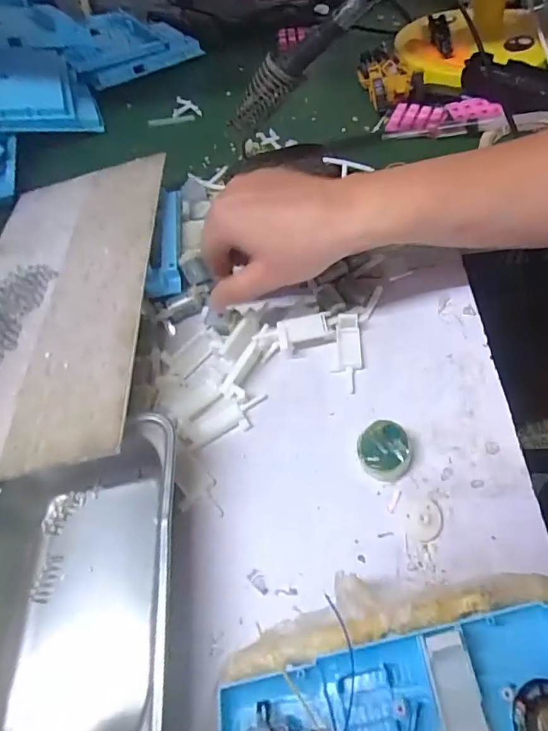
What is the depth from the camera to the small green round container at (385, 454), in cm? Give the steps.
Opposite edges: (384, 419), (384, 482)
True size across the line of sight ≈ 3.9 cm
Apparent size = 482 − 419 = 63 px
Focal length ≈ 480 px
Depth = focal length × true size ÷ apparent size = 480 × 3.9 ÷ 63 = 29.7 cm
